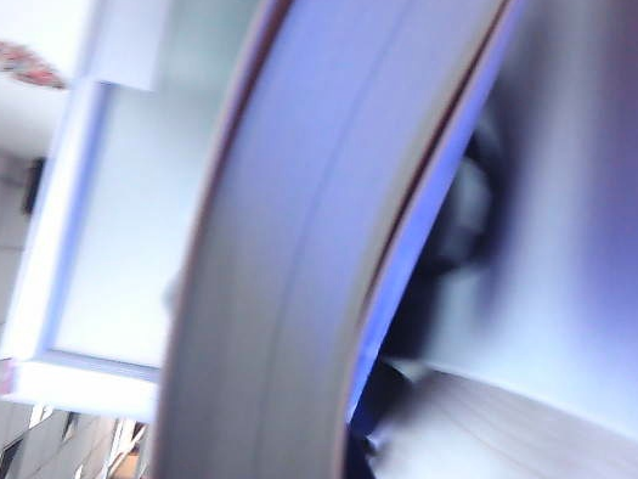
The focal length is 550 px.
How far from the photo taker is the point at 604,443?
0.781ft

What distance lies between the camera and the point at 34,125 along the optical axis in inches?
101.03

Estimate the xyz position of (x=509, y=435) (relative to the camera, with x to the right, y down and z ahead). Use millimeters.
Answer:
(112, 115, 323)

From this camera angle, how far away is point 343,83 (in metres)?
0.070

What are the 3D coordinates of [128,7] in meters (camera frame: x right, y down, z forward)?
(-0.251, -0.305, 0.734)

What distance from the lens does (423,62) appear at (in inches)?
2.75

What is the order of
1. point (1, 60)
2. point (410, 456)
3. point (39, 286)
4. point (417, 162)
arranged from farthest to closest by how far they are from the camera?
1. point (1, 60)
2. point (39, 286)
3. point (410, 456)
4. point (417, 162)

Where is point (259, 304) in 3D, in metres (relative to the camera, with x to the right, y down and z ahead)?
(-0.008, 0.008, 0.072)

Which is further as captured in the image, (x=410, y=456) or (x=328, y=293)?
(x=410, y=456)

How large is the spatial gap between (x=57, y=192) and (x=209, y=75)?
0.250m

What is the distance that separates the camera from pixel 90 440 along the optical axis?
16.622 feet

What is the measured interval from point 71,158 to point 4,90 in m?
1.610

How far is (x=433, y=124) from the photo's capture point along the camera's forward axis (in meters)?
0.071

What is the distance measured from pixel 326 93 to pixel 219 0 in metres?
0.785

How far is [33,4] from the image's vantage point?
1214 millimetres

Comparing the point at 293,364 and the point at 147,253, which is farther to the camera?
the point at 147,253

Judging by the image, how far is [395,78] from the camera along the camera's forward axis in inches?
2.77

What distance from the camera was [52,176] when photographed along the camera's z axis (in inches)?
27.47

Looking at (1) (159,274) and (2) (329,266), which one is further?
(1) (159,274)

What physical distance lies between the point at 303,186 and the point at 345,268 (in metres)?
0.012

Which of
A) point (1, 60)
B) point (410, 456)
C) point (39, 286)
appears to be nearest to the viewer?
point (410, 456)

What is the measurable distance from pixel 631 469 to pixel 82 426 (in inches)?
216.98

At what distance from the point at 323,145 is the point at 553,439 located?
26.3 cm
